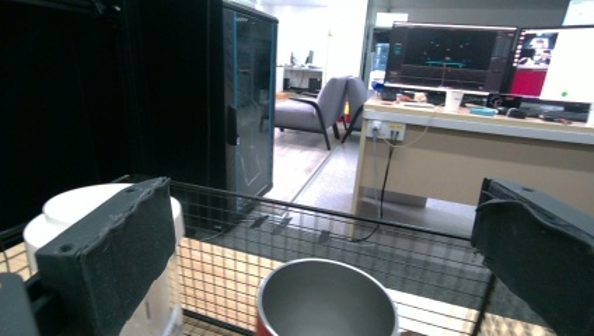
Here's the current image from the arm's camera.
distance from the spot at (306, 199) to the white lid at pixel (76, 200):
1.98 m
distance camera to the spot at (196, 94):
1.28 m
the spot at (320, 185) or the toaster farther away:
not in frame
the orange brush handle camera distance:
no orange brush handle in view
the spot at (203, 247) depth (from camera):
0.47 m
